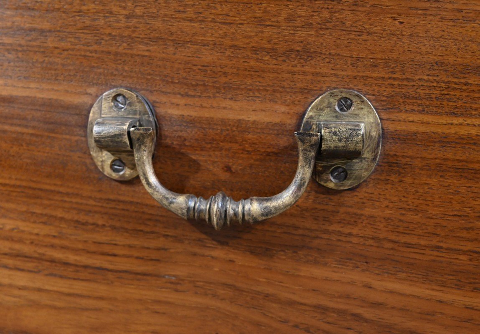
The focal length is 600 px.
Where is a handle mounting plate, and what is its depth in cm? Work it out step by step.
Pixel: (344, 116)
Edge pixels: (341, 89), (347, 188)
Span in pixels = sqrt((347 - 341)^2 + (188 - 89)^2) = 99 px
Physical span: about 4.7 cm
Depth = focal length * physical span / span in pixels = 600 * 4.7 / 99 = 28.5 cm
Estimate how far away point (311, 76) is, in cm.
28.6
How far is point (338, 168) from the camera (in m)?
0.292
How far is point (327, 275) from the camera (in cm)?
30.7
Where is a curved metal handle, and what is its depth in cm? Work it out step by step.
Pixel: (221, 202)
Edge pixels: (141, 182), (304, 190)
Span in pixels = sqrt((304 - 141)^2 + (190 - 182)^2) = 163 px
Physical span: about 7.5 cm
Depth = focal length * physical span / span in pixels = 600 * 7.5 / 163 = 27.6 cm
